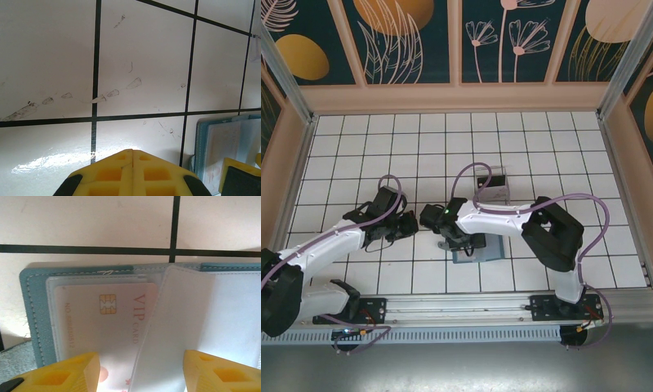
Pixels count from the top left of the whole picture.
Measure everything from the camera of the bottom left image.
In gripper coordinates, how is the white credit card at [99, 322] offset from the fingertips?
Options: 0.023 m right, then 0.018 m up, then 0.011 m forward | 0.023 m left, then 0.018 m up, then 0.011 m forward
0.023 m left, then 0.018 m up, then 0.011 m forward
